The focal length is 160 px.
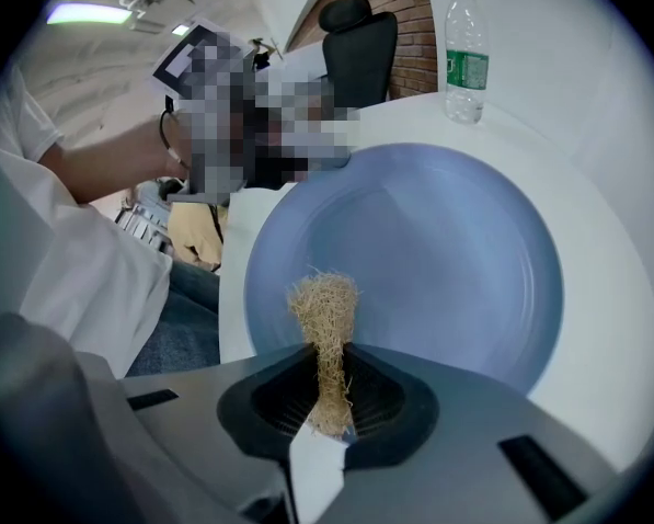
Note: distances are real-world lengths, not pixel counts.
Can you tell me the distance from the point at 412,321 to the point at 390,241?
0.07 metres

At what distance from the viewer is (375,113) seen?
0.816 ft

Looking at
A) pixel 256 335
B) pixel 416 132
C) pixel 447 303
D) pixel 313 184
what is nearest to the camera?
pixel 447 303

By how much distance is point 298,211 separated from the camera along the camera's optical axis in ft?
0.54

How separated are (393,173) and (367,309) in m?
0.13

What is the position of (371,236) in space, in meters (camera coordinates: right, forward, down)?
(0.040, 0.143, -0.023)

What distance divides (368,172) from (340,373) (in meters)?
0.17

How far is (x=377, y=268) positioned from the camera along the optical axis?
13.2cm

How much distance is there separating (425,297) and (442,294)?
1.2 centimetres

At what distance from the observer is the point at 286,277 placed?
6.14 inches

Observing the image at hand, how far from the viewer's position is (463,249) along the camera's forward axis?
0.11 metres

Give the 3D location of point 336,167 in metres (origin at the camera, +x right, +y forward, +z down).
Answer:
(0.010, 0.153, -0.096)

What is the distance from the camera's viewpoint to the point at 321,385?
0.10 metres

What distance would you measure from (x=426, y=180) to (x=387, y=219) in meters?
0.06

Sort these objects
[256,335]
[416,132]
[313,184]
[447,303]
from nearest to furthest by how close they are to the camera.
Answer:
[447,303]
[256,335]
[313,184]
[416,132]

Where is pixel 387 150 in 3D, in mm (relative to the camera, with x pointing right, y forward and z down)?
(59, 140, -110)

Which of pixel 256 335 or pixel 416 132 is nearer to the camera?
pixel 256 335

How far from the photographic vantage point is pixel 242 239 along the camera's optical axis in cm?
21.6

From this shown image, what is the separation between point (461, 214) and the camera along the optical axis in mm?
114

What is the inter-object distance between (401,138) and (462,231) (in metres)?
0.17

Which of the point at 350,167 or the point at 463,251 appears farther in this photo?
the point at 350,167

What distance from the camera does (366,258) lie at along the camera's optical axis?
0.456 feet

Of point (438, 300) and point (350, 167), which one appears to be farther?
point (350, 167)
